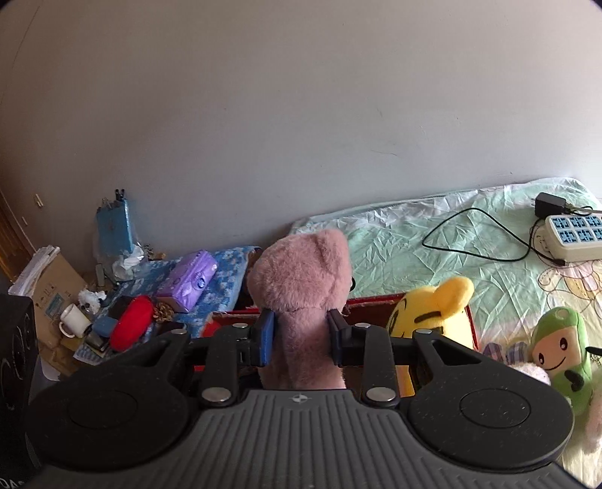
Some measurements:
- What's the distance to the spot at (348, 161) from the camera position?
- 61.3 cm.
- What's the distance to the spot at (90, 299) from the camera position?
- 77.3 cm.
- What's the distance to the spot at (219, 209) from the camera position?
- 78.9 cm.
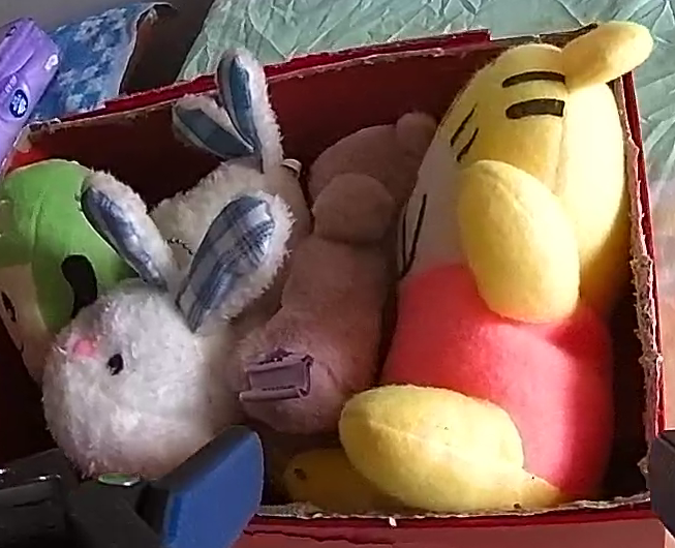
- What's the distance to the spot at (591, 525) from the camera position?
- 17.8 cm.
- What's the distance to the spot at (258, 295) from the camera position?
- 26.7 cm.
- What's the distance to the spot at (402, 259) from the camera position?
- 26.4 cm.
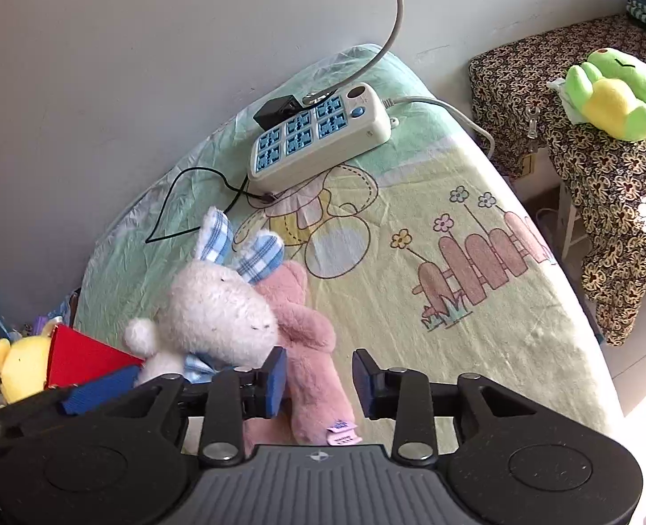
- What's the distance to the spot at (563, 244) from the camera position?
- 75.9 cm.
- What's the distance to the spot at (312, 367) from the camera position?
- 20.8 cm.
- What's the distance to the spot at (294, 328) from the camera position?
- 22.4 cm.
